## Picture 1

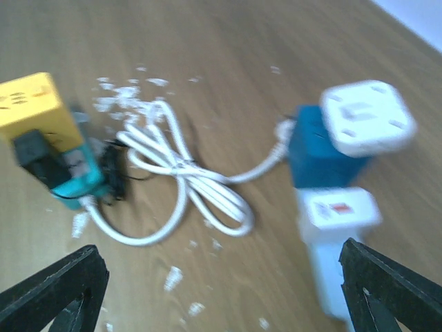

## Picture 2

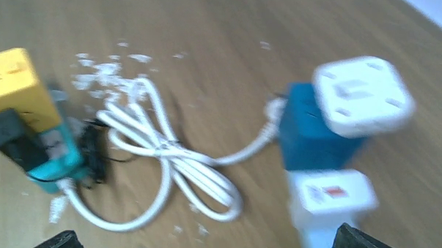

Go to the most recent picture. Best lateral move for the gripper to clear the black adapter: right.
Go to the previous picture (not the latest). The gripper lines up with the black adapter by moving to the left.
